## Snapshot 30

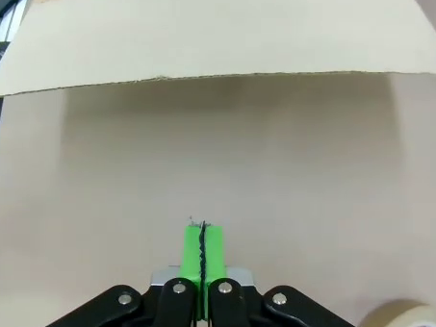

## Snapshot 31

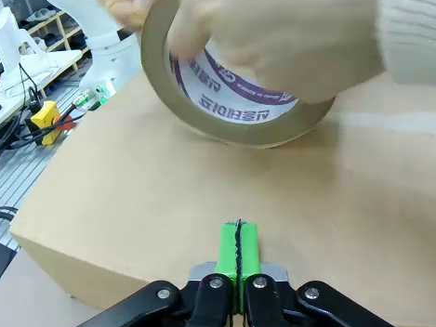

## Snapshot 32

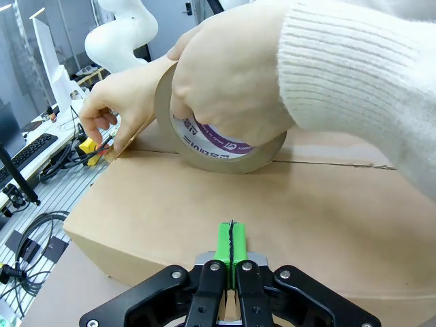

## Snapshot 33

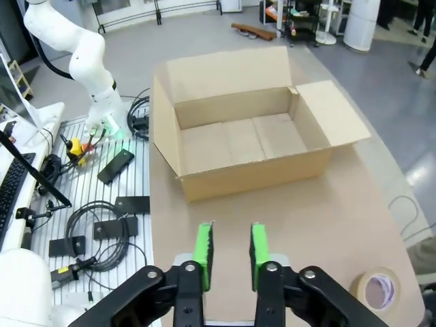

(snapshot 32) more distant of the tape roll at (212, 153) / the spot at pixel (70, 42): the spot at pixel (70, 42)
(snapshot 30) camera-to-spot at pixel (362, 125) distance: 33.6cm
